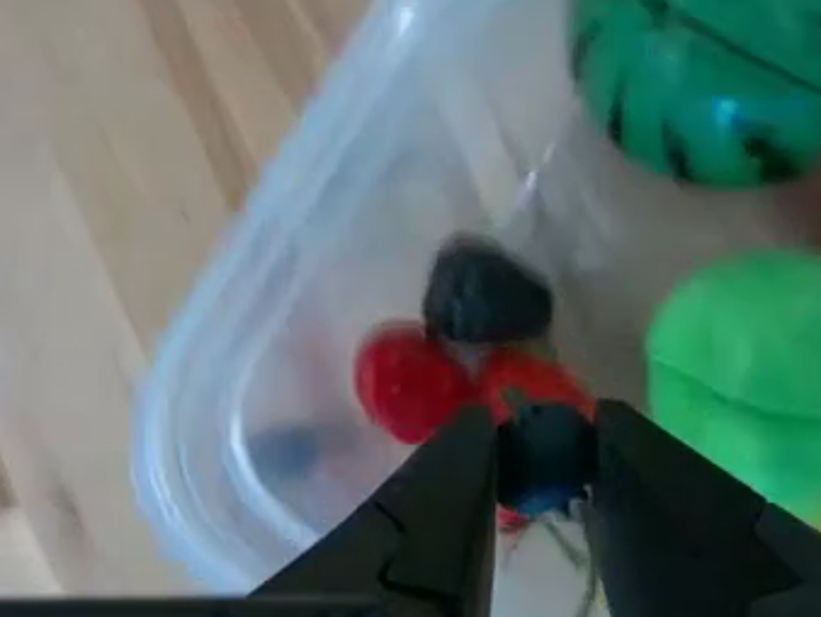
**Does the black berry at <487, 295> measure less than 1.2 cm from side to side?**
No.

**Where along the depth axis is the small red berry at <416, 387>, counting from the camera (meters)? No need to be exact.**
Close to 0.17 m.

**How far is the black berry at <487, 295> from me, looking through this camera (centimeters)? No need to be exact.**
17 cm or so.

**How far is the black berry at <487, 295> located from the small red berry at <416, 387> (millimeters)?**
Roughly 25 mm in a straight line.

